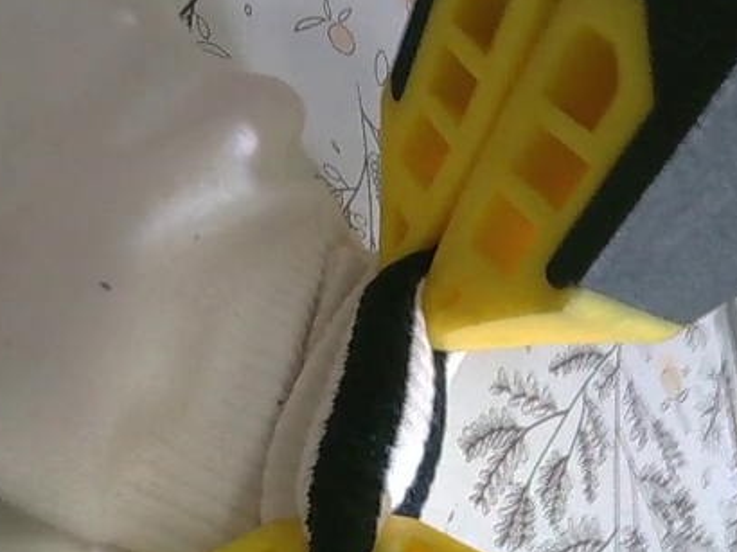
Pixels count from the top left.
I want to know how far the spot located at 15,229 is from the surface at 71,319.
roughly 0.6 inches

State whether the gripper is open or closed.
Closed on dark-and-white fabric

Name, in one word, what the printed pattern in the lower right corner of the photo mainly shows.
Leaves

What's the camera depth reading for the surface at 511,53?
roughly 3.7 inches

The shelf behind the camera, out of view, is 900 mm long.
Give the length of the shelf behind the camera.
900 mm

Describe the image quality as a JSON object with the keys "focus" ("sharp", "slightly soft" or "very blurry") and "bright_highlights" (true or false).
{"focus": "slightly soft", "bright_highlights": true}

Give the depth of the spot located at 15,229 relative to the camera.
roughly 3.9 inches

